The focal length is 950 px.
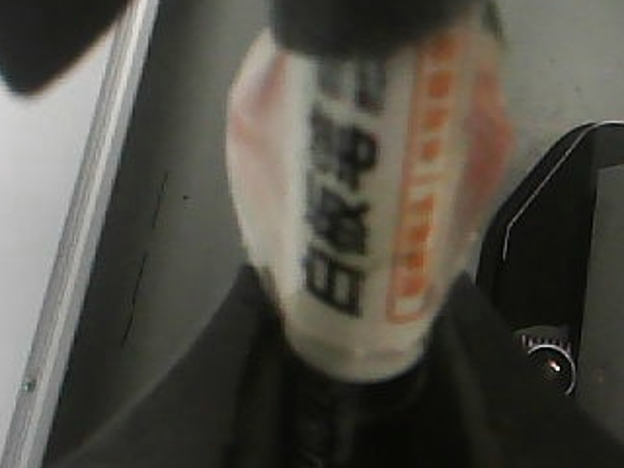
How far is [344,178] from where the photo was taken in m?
0.082

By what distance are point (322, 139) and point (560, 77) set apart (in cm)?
119.7

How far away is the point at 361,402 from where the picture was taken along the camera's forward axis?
0.100m

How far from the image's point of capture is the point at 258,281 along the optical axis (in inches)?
4.46

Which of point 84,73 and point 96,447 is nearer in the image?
point 96,447

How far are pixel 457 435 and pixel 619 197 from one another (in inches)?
32.31

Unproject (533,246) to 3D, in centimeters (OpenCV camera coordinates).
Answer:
(22.7, 1.3, 98.1)

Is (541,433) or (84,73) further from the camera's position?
(84,73)

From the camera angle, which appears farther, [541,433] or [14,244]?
[14,244]

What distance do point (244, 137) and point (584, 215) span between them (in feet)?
2.881

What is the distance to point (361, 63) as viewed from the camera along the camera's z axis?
74mm

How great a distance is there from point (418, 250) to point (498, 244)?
965mm

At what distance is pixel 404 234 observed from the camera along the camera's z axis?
3.35 inches

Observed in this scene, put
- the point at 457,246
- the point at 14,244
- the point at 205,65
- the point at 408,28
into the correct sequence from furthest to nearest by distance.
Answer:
the point at 205,65 > the point at 14,244 > the point at 457,246 > the point at 408,28

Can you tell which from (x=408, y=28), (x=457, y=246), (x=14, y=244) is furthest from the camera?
(x=14, y=244)

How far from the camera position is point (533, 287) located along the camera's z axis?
953 mm

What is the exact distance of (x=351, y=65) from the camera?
74 mm

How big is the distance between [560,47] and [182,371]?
121.0cm

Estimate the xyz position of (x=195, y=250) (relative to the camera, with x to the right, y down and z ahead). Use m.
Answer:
(-0.140, 0.019, 1.173)

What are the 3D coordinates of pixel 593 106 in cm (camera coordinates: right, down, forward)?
(36.2, -16.3, 120.4)

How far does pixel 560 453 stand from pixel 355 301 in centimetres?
2.3

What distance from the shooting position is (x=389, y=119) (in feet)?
0.252

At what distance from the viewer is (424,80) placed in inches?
2.94
